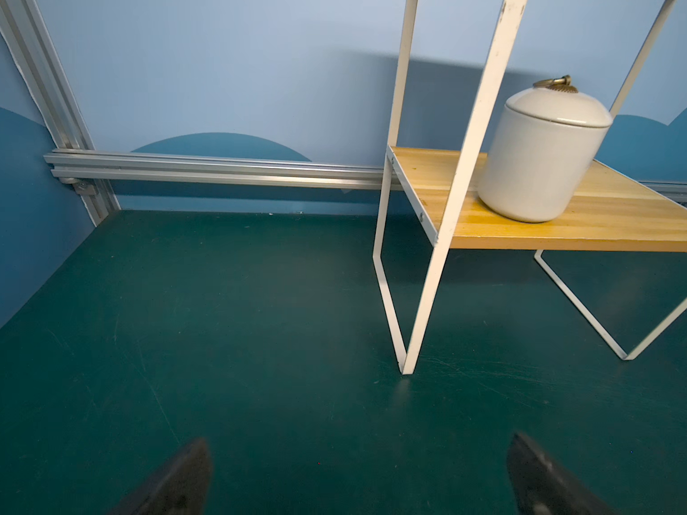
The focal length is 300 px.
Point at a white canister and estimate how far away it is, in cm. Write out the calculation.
Location: (552, 127)
Edges: (498, 126), (585, 171)
Span in pixels = sqrt((585 - 498)^2 + (171 - 126)^2) = 98 px
Real span ≈ 7.1 cm
Distance = focal length * real span / span in pixels = 300 * 7.1 / 98 = 21.7 cm
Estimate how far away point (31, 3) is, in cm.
36.2
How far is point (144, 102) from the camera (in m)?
0.438
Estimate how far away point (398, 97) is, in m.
0.336
